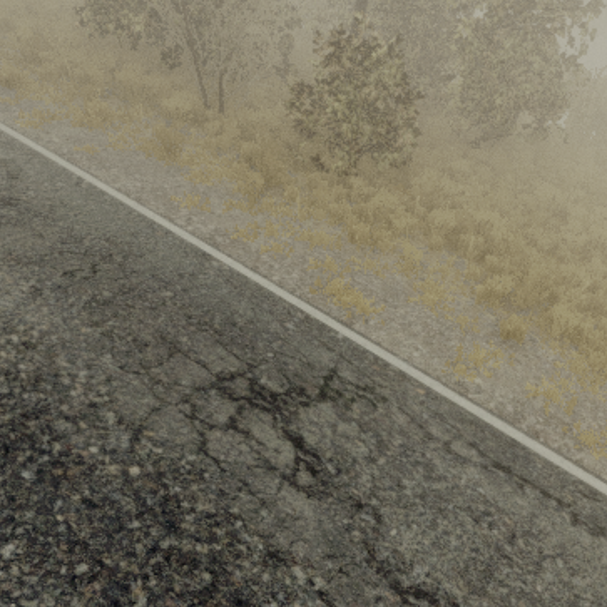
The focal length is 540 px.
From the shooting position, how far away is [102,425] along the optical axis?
5.12 m

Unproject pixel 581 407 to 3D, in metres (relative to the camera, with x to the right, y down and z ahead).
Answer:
(3.57, 1.33, 6.36)

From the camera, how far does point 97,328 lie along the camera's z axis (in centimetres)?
626

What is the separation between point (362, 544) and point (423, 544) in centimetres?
55

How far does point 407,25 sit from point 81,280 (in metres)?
11.7

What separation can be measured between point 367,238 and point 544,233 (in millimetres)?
3711

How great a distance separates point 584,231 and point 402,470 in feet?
26.4

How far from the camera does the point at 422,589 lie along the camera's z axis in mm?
3997

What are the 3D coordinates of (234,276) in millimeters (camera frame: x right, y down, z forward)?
(-886, -324, 7592)

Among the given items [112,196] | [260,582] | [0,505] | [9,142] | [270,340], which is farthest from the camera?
[9,142]

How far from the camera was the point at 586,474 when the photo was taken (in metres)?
5.26

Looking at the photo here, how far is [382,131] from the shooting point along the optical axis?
35.6 feet

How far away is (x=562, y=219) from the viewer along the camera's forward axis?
37.8ft

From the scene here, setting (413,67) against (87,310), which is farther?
(413,67)

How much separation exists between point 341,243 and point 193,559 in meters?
6.02

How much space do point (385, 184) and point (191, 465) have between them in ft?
26.5

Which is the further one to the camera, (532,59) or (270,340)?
(532,59)

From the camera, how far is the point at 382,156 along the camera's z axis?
1118 cm

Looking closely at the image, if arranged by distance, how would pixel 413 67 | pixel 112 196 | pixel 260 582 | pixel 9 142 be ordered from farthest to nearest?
pixel 413 67, pixel 9 142, pixel 112 196, pixel 260 582

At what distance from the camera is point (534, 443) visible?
555 centimetres

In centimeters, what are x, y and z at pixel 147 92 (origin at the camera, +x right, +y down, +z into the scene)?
(-326, -448, 1283)

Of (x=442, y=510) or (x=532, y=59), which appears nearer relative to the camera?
(x=442, y=510)

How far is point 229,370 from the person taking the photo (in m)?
5.95
